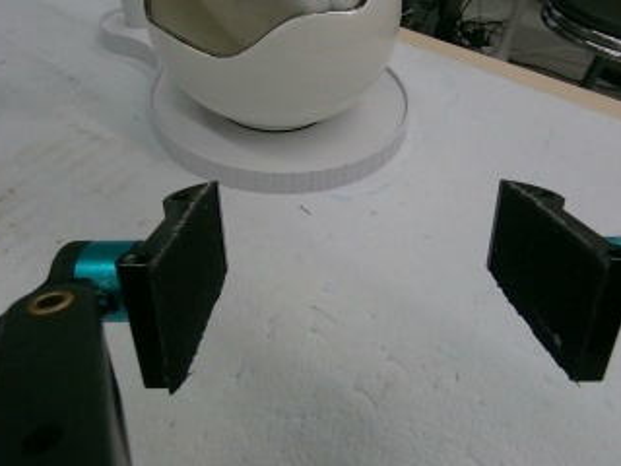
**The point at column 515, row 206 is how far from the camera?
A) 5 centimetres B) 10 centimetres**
B

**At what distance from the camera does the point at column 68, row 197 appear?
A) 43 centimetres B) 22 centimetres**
B

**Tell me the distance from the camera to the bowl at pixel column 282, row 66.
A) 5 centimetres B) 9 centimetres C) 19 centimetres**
C

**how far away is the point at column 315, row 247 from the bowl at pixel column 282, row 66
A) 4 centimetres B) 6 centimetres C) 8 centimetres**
C

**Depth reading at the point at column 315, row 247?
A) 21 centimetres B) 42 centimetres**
A

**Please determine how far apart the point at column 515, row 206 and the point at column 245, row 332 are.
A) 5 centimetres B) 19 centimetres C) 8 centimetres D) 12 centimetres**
D

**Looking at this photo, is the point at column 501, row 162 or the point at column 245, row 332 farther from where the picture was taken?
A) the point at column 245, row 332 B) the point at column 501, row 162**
B

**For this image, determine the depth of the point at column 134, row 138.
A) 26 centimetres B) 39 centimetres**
A

